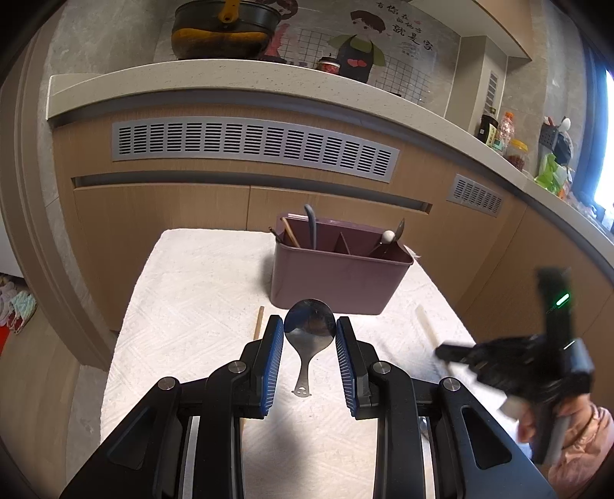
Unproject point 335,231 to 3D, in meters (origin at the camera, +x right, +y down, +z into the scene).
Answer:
(0.041, -0.042, 0.346)

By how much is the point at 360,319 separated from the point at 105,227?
1.897ft

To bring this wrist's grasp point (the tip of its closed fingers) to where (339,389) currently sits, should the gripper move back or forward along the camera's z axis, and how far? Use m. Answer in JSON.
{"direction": "forward", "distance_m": 0.113}

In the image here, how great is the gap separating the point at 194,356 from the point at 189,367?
0.02 m

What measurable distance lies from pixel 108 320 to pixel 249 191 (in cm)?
65.8

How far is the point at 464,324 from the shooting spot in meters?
0.82

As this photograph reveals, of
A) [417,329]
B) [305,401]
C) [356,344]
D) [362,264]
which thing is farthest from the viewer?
[417,329]

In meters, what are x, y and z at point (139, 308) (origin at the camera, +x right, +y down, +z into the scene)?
(-0.229, 0.067, 0.258)

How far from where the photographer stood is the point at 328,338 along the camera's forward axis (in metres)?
0.13

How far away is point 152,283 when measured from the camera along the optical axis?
29.9 centimetres

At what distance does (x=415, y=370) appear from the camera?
27.7 centimetres

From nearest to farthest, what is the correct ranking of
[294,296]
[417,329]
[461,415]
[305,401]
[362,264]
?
1. [461,415]
2. [305,401]
3. [362,264]
4. [294,296]
5. [417,329]

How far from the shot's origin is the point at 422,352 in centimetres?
30.5

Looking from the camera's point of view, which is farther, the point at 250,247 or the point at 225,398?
the point at 250,247

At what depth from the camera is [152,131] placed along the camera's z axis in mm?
319

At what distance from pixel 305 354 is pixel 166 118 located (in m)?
0.44

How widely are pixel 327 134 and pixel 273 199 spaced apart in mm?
167

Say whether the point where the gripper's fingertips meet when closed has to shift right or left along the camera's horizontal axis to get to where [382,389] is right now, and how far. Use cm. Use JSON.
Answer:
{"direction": "right", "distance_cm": 2.6}

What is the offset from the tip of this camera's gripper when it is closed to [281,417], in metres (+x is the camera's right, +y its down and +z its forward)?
(-0.027, 0.128, 0.073)

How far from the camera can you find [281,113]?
362 millimetres

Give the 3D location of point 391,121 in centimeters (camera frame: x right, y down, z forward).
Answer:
(16.4, -27.0, 38.4)

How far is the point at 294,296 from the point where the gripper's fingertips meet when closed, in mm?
187

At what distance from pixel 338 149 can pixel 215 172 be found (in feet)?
0.79

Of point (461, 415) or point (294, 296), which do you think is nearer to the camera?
point (461, 415)

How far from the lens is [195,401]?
6.3cm

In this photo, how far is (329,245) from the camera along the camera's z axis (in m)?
0.35
